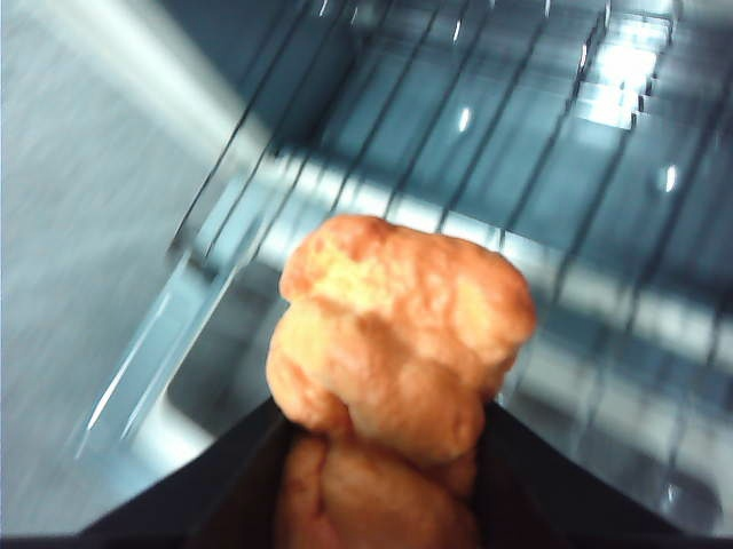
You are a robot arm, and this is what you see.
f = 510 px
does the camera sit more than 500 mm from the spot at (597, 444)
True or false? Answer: False.
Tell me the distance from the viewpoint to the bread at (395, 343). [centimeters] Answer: About 9.4 cm.
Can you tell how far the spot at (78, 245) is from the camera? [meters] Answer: About 0.359 m.
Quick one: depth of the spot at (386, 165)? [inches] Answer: About 10.8 in.
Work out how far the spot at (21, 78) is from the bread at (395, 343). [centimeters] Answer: About 50.8 cm.
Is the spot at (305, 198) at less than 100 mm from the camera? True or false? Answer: False.
